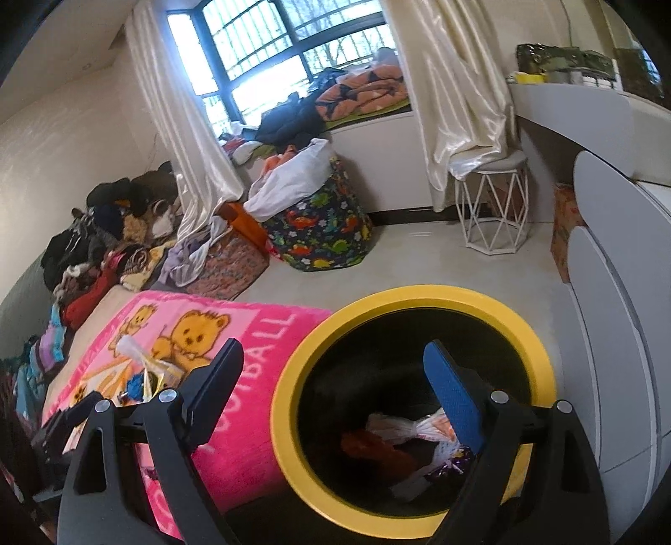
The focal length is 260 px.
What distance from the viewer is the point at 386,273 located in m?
1.200

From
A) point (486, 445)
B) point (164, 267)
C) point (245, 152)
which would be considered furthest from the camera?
point (245, 152)

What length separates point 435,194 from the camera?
1117mm

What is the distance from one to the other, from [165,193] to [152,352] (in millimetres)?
1594

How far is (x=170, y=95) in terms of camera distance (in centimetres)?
118.2

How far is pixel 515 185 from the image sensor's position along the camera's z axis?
0.814 m

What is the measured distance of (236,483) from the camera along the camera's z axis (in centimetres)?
19.7

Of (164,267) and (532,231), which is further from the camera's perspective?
(164,267)

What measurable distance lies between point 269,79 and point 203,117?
2.892 feet

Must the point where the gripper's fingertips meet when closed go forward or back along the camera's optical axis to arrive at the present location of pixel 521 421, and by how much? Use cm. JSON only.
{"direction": "back", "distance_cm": 7.5}

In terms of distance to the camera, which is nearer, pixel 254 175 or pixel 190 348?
pixel 190 348

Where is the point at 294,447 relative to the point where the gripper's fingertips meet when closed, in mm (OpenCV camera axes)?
(-36, 117, 60)

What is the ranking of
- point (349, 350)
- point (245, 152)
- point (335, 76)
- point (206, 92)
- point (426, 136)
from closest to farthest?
point (349, 350)
point (426, 136)
point (335, 76)
point (245, 152)
point (206, 92)

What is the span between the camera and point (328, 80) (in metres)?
1.184

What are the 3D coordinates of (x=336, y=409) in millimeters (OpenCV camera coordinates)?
(4, 173, 299)

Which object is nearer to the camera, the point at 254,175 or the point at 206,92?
the point at 254,175

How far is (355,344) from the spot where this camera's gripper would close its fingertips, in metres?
0.187

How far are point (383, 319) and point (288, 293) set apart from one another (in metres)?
1.068

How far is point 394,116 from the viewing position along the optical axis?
107.3 centimetres

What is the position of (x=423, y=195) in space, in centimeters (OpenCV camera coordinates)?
(48.9, -43.1, 130.7)

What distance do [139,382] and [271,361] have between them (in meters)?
0.257

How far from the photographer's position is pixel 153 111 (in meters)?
1.309

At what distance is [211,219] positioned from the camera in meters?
1.493

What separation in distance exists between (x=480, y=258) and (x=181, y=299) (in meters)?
1.151

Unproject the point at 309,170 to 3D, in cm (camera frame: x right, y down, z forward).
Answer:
(-10.8, -45.6, 106.0)

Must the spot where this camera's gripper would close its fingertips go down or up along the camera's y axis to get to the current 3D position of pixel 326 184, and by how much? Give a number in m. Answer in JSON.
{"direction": "up", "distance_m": 0.441}

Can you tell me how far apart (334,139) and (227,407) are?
1.370 m
